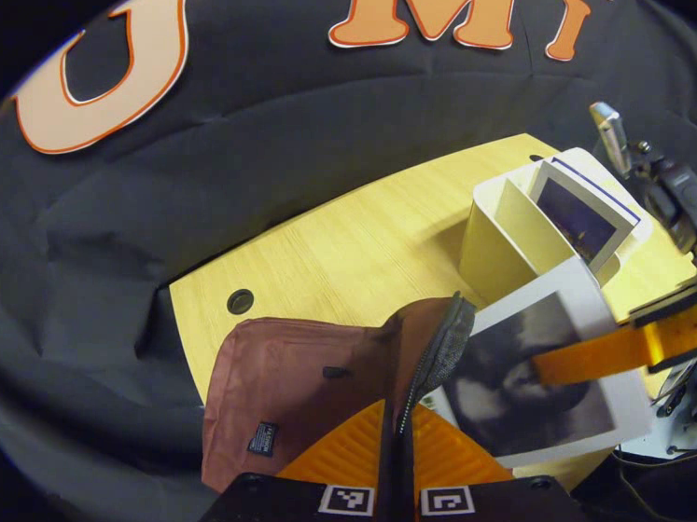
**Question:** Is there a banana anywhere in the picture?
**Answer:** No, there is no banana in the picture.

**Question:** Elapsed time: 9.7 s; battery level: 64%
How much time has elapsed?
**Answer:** 9.7 s

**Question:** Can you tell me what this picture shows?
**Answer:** A robot gripper holds a reddish-brown bag over a light wooden table, with a black-and-white picture and a pale divided container nearby and large orange letters on a dark backdrop behind.

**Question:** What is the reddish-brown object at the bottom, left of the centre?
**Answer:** It is a fabric bag with a zipper.

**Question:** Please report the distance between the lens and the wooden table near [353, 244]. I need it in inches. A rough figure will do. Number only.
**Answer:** 20

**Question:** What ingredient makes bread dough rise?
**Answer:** Yeast

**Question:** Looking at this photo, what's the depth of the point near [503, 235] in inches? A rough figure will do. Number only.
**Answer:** 12

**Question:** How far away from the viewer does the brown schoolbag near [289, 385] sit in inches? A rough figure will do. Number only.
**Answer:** 13

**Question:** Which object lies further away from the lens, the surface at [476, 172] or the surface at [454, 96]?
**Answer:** surface at [476, 172]

